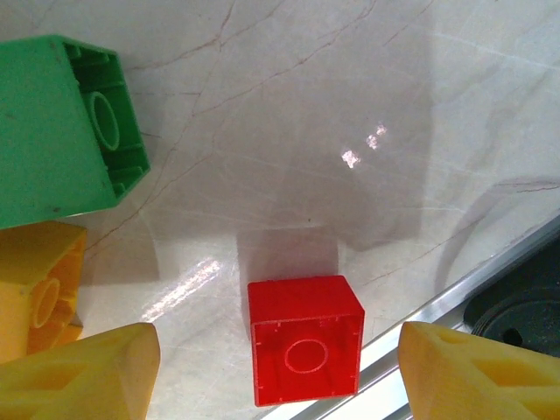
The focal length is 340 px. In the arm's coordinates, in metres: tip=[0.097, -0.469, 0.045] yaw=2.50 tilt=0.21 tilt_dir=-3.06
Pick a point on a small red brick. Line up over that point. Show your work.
Small red brick: pixel (304, 337)
Spot straight below the gripper: (273, 323)
Error right in the picture ≈ 0.010 m
Error up in the picture ≈ -0.008 m
Picture right, in the arm's axes = (cos(yaw), sin(yaw)) = (cos(2.50), sin(2.50)) = (-0.801, 0.598)
Picture up, in the arm's axes = (-sin(yaw), cos(yaw)) = (-0.598, -0.801)
Move = error right × picture right + error up × picture up = 0.010 × (-0.801, 0.598) + (-0.008) × (-0.598, -0.801) = (-0.003, 0.012) m
Goal = tip + move = (0.097, -0.469) + (-0.003, 0.012) = (0.094, -0.457) m
Length of the move = √((-0.003)² + 0.012²) = 0.012 m
Lined up before the move (within 0.02 m)? 0.012 < 0.02, so yes
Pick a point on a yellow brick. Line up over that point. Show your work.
Yellow brick: pixel (35, 280)
Spot straight below the gripper: (273, 323)
Error right in the picture ≈ -0.054 m
Error up in the picture ≈ 0.025 m
Picture right, in the arm's axes = (cos(yaw), sin(yaw)) = (cos(2.50), sin(2.50)) = (-0.801, 0.598)
Picture up, in the arm's axes = (-sin(yaw), cos(yaw)) = (-0.598, -0.801)
Move = error right × picture right + error up × picture up = -0.054 × (-0.801, 0.598) + 0.025 × (-0.598, -0.801) = (0.028, -0.052) m
Goal = tip + move = (0.097, -0.469) + (0.028, -0.052) = (0.125, -0.521) m
Length of the move = √(0.028² + (-0.052)²) = 0.059 m
Lined up before the move (within 0.02 m)? 0.059 ≥ 0.02, so no
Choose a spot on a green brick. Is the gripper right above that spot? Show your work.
Green brick: pixel (61, 131)
Spot straight below the gripper: (273, 323)
Error right in the picture ≈ -0.041 m
Error up in the picture ≈ 0.057 m
Picture right, in the arm's axes = (cos(yaw), sin(yaw)) = (cos(2.50), sin(2.50)) = (-0.801, 0.598)
Picture up, in the arm's axes = (-sin(yaw), cos(yaw)) = (-0.598, -0.801)
Move = error right × picture right + error up × picture up = -0.041 × (-0.801, 0.598) + 0.057 × (-0.598, -0.801) = (-0.001, -0.070) m
Goal = tip + move = (0.097, -0.469) + (-0.001, -0.070) = (0.096, -0.539) m
Length of the move = √((-0.001)² + (-0.070)²) = 0.070 m
Lined up (within 0.02 m)? 0.070 ≥ 0.02, so no
